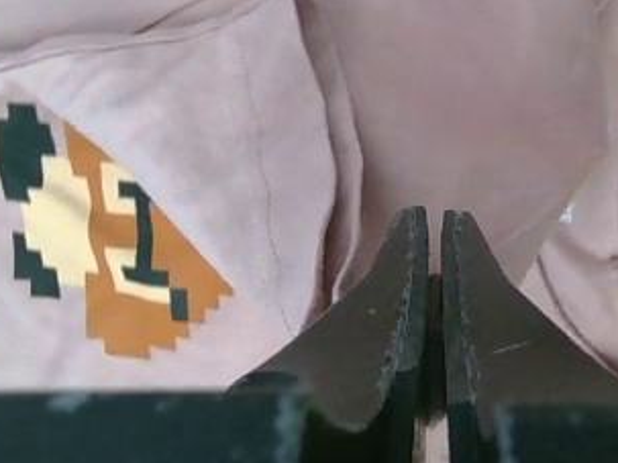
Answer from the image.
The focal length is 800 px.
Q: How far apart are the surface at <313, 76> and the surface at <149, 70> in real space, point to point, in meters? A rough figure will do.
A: 0.06 meters.
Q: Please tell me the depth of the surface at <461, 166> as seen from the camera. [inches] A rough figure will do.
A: 11 inches.
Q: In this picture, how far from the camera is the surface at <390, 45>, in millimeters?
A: 273 millimeters.
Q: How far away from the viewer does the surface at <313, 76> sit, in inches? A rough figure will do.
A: 11 inches.
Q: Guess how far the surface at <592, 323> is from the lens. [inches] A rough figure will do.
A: 10 inches.
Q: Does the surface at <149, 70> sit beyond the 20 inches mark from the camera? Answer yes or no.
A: No.
